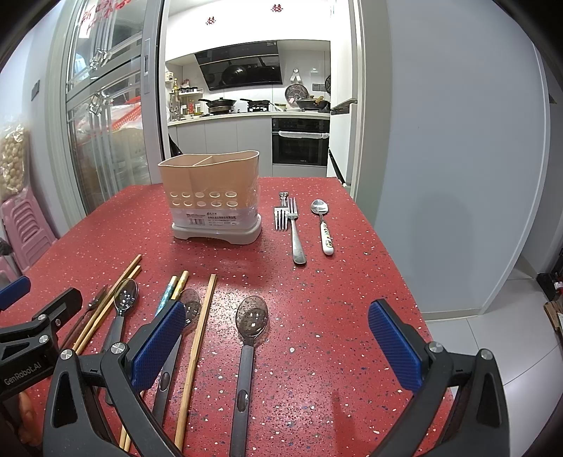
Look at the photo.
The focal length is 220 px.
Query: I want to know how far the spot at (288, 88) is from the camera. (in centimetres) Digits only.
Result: 193.9
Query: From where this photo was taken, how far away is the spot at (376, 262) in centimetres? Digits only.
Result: 28.5
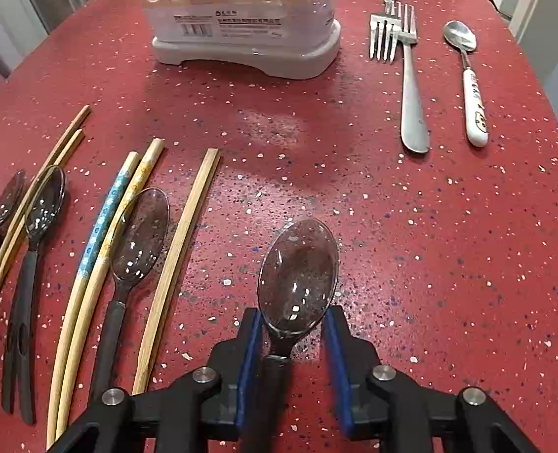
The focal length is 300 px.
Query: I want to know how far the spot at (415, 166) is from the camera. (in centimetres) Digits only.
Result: 15.6
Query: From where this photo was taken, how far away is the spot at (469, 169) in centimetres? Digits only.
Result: 15.3
